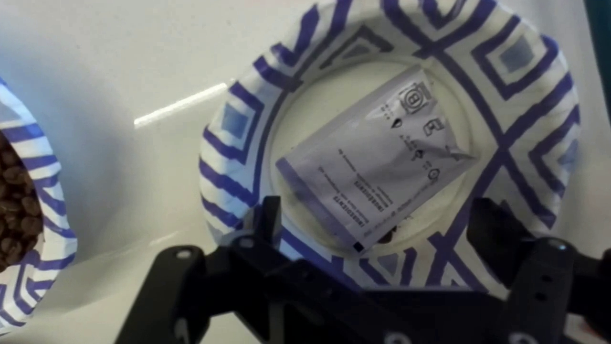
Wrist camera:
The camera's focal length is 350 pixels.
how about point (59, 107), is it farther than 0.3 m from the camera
no
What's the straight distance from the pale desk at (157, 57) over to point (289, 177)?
It's about 0.077 m.
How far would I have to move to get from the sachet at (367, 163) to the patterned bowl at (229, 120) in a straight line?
About 0.070 m apart.
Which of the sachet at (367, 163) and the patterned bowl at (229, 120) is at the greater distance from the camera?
The sachet, it's more distant.
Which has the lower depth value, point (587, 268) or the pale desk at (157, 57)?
Point (587, 268) is closest.
